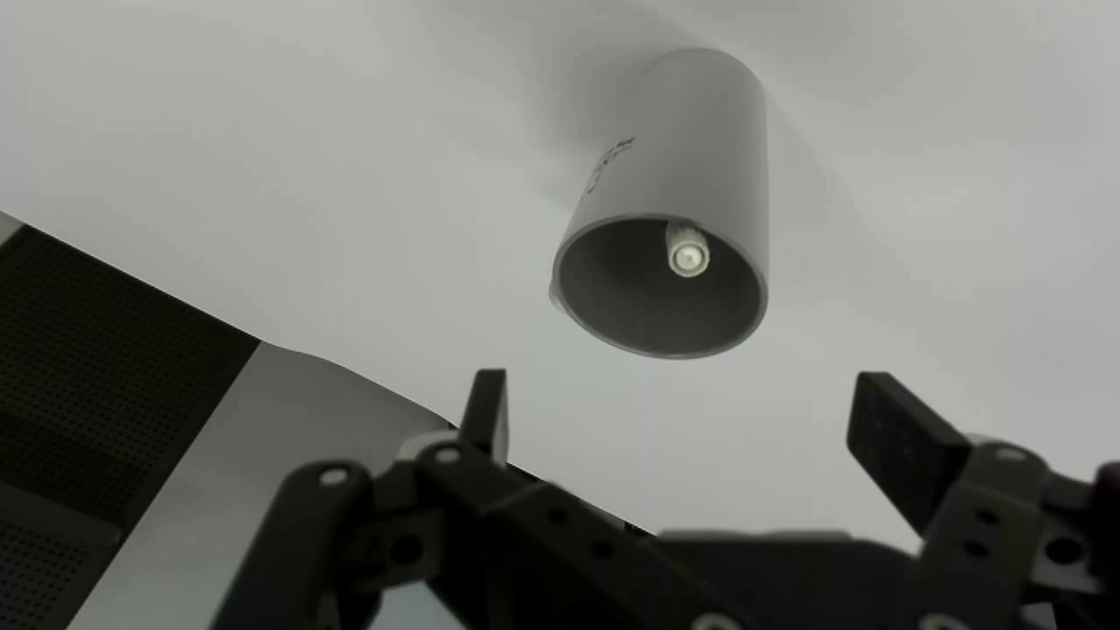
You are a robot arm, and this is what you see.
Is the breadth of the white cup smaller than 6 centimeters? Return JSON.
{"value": false}
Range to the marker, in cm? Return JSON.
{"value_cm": 21.4}
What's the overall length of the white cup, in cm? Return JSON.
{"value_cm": 14.3}
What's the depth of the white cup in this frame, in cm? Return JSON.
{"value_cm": 24.2}
